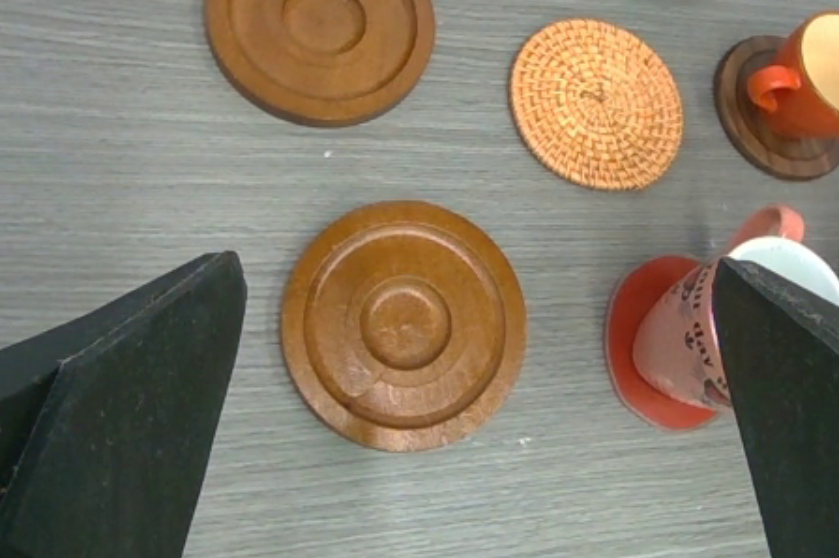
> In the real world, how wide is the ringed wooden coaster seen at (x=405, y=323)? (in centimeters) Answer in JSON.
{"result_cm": 10.8}
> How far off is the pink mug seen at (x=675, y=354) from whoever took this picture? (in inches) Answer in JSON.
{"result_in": 13.4}
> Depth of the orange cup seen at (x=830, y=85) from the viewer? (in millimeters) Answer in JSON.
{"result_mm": 405}
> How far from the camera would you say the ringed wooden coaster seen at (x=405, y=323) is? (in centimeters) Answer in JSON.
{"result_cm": 35.6}
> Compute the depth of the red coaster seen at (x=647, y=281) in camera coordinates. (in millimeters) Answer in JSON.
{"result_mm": 402}
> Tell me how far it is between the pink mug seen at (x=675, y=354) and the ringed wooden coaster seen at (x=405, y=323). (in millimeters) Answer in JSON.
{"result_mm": 117}
